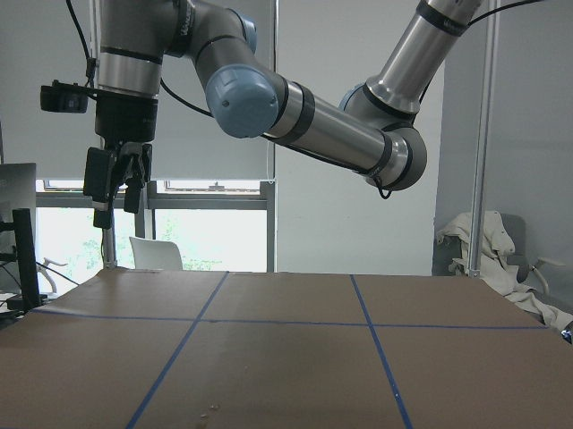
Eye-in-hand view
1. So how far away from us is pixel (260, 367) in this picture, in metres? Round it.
about 0.75 metres
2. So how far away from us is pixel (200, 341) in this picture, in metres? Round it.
about 0.85 metres
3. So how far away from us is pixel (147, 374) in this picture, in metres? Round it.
about 0.72 metres
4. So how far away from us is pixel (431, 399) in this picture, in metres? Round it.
about 0.66 metres
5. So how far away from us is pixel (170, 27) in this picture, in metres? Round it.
about 0.50 metres
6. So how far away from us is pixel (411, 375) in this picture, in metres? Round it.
about 0.73 metres
